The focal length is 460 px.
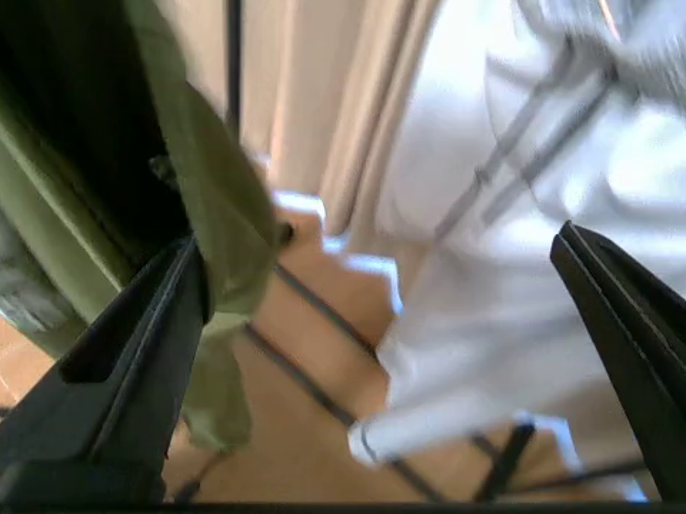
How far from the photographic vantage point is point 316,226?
1.190 metres

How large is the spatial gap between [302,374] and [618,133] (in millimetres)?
867

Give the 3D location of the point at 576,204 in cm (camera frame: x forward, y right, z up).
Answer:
(28.1, 14.5, 3.2)

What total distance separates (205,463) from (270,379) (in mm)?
205

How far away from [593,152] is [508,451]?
0.868 m

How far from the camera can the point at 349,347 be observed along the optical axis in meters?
1.055

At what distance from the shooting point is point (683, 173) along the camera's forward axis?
210mm

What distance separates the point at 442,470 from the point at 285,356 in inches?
16.10

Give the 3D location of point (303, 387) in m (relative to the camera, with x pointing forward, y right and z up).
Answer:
(1.003, -0.082, -0.283)

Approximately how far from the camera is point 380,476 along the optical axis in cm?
94.1

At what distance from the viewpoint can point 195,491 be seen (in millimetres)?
885

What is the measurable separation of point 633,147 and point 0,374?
1.109m

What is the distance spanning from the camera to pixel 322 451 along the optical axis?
948 millimetres

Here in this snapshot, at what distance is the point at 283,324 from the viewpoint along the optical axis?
1.061 metres

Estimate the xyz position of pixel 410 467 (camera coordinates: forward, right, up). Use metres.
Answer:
(0.951, 0.142, -0.437)

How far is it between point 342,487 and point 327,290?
0.430 m

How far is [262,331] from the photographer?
1049mm

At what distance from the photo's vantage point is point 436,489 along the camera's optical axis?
3.063 feet
